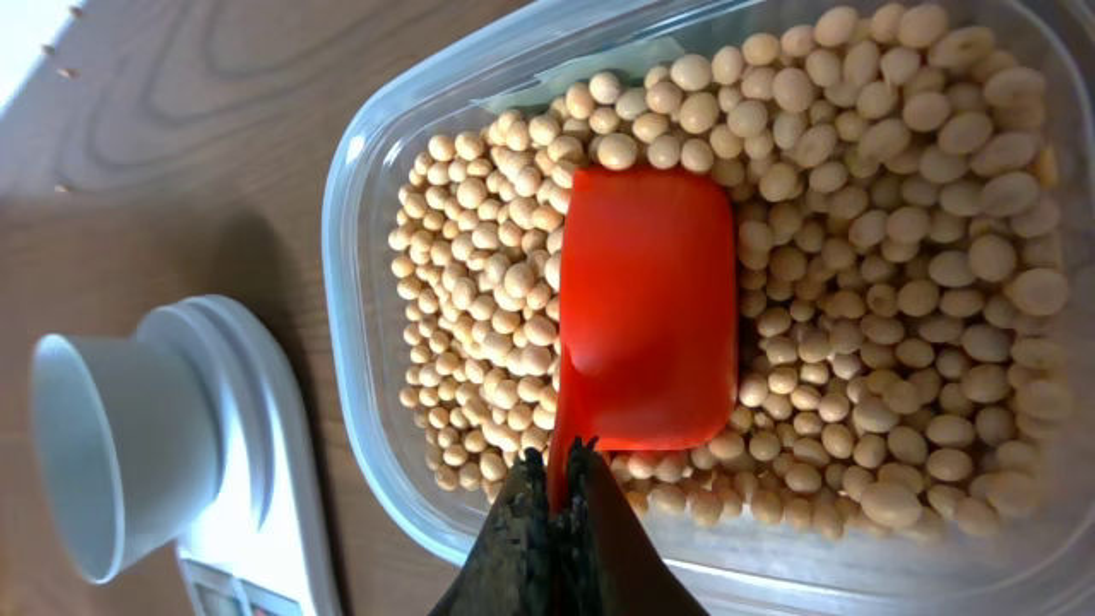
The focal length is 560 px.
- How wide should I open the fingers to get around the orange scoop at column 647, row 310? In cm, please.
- 3.3 centimeters.
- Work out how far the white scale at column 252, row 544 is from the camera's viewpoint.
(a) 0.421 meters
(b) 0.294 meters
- b
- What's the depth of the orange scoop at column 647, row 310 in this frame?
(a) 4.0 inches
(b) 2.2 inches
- a
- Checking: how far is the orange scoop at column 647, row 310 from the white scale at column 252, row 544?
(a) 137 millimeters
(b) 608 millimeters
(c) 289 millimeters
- c
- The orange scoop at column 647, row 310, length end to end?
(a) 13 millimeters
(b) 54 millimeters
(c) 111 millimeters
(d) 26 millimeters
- b
